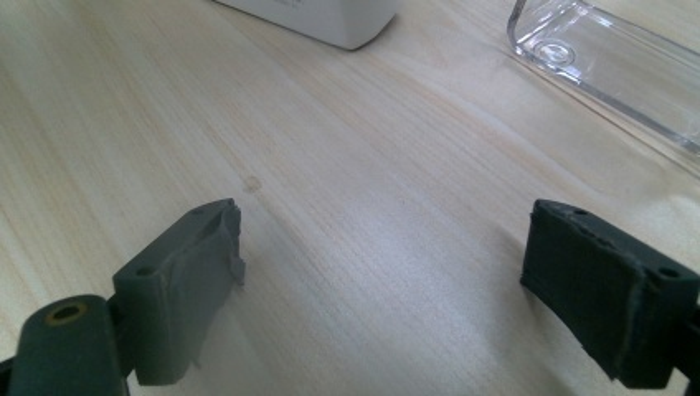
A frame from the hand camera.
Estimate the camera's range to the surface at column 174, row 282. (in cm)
6.4
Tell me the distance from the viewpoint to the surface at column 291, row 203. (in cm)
11.4
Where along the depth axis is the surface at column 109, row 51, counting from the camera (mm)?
150
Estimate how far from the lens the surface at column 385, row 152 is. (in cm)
12.3
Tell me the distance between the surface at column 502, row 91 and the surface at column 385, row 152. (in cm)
5.4
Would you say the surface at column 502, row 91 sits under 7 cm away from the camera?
Nope
